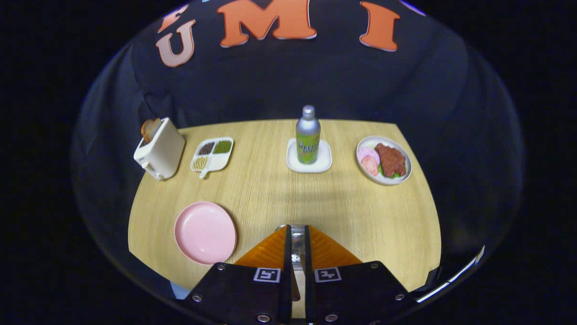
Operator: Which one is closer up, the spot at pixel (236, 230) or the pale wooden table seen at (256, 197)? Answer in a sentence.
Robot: Of the spot at pixel (236, 230) and the pale wooden table seen at (256, 197), nearest the camera position is the spot at pixel (236, 230).
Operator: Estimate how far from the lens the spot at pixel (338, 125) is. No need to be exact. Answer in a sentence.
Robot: Judging by eye, the spot at pixel (338, 125) is 58 centimetres from the camera.
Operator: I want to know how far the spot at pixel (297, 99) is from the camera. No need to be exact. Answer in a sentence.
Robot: From where the picture was taken, the spot at pixel (297, 99) is about 64 centimetres away.
